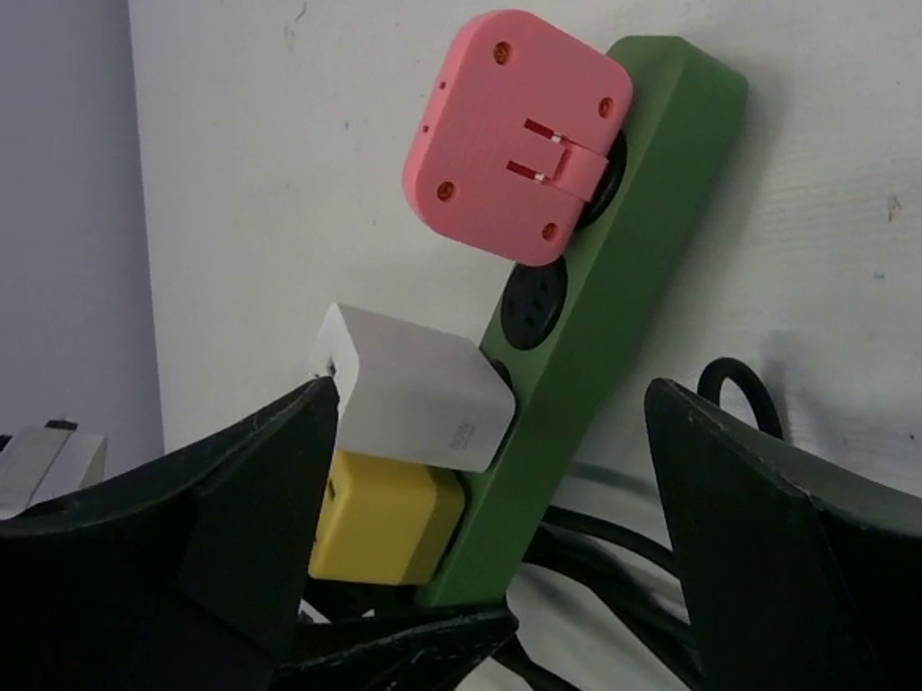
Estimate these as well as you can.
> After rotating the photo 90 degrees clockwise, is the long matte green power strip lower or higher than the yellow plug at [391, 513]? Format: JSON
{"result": "lower"}
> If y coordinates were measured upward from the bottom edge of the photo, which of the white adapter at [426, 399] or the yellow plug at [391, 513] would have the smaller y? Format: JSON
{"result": "the yellow plug"}
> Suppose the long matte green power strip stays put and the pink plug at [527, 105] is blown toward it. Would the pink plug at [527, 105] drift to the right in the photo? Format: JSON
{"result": "yes"}
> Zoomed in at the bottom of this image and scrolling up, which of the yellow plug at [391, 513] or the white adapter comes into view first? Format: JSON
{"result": "the yellow plug"}
